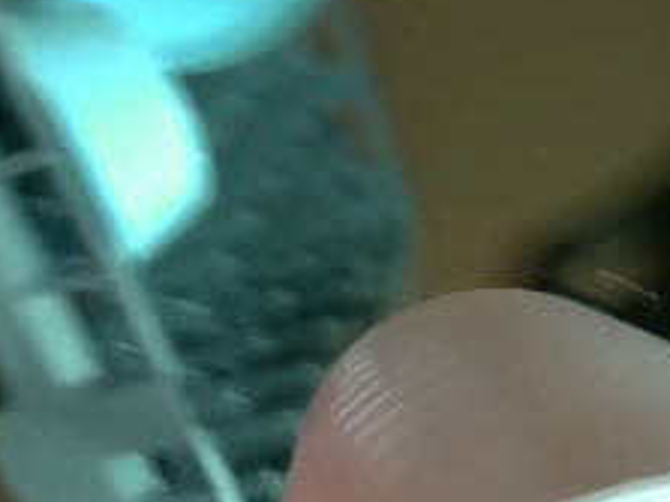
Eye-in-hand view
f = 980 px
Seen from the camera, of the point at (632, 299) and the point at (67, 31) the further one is the point at (67, 31).
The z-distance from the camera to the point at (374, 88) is 84.3 cm.
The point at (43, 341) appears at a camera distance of 39.9 cm.
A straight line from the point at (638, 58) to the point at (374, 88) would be 21.2 cm long.
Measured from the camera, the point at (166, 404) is 40.2 cm away.
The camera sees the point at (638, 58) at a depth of 79.9 cm.
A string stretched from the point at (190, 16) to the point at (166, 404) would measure 19.7 cm.
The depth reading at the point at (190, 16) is 48.3 cm.
